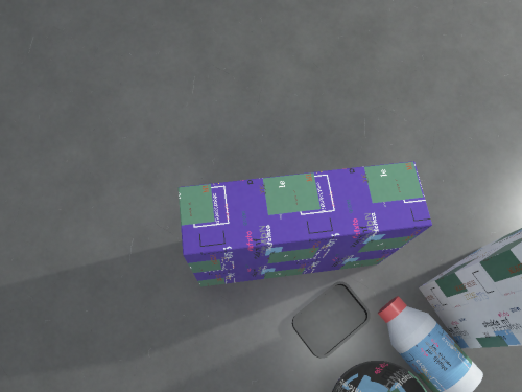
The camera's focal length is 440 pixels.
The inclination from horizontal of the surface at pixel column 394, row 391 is 45°.
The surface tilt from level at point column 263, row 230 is 0°.
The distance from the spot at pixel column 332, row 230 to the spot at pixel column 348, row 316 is 7.0 inches.
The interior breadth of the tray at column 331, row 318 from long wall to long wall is 2.0 inches.
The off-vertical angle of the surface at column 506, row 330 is 0°.
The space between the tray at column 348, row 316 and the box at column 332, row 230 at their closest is 0.6 inches.
